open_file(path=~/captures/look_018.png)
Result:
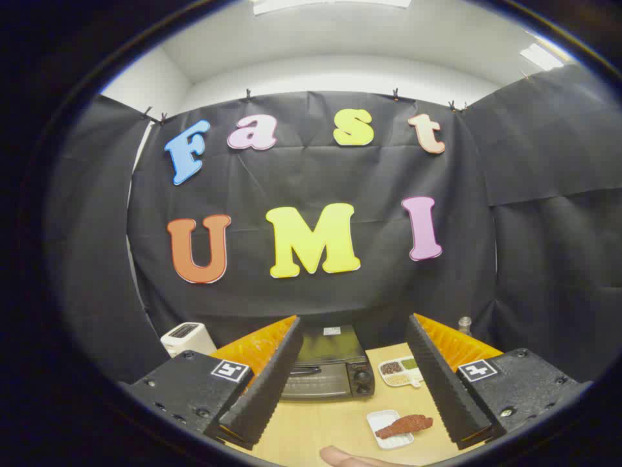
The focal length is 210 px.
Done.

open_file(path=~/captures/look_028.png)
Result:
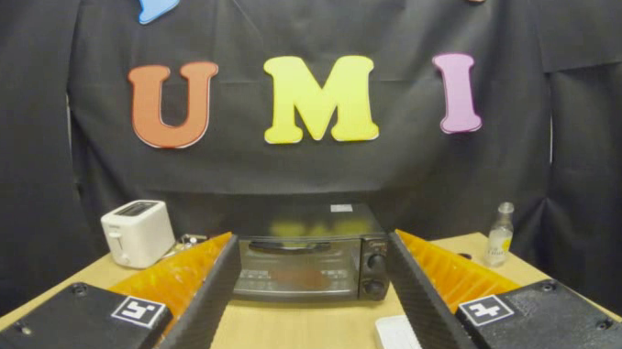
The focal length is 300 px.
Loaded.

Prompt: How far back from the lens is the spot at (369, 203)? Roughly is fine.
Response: Relative to the camera, the spot at (369, 203) sits at a depth of 915 mm.

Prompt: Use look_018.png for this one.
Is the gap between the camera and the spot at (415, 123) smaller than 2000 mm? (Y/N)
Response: Y.

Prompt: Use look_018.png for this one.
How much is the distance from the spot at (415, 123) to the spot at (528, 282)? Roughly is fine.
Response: The actual distance between the spot at (415, 123) and the spot at (528, 282) is close to 1100 mm.

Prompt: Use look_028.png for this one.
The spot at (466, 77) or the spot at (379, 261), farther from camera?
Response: Between the spot at (466, 77) and the spot at (379, 261), the object deeper in the scene is the spot at (466, 77).

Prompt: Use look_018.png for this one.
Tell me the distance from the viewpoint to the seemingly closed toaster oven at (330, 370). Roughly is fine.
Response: Seen from the camera, the seemingly closed toaster oven at (330, 370) lies at a depth of 356 mm.

